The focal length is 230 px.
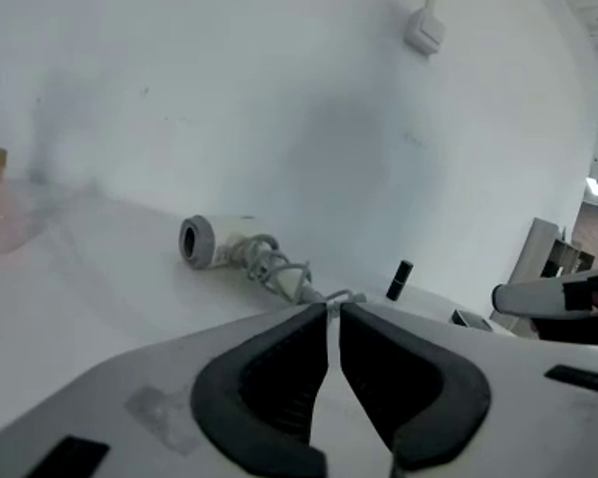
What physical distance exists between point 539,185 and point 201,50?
135.7 centimetres

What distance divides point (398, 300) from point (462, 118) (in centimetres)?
53.7

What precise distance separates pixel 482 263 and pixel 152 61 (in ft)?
3.854

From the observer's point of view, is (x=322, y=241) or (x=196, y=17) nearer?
(x=196, y=17)

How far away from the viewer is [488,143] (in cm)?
56.7

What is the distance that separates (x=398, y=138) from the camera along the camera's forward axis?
49.4cm

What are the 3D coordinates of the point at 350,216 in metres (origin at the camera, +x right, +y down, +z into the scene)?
(0.120, -0.051, 0.543)

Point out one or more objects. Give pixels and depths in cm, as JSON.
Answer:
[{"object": "hair dryer", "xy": [213, 241], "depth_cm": 30.1}]

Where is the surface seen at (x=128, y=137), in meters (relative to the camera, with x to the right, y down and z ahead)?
(-0.332, -0.176, 0.374)

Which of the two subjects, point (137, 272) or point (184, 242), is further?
point (184, 242)

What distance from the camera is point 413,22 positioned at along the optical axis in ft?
1.190

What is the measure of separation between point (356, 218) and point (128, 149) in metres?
0.510

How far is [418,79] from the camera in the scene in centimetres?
44.1

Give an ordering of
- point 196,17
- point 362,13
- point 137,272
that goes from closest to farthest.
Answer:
point 137,272 → point 196,17 → point 362,13

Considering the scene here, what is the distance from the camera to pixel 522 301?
5.18 inches

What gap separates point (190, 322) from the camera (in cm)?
23.8

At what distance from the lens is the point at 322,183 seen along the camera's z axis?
1.627 ft

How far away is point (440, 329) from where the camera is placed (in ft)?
0.256
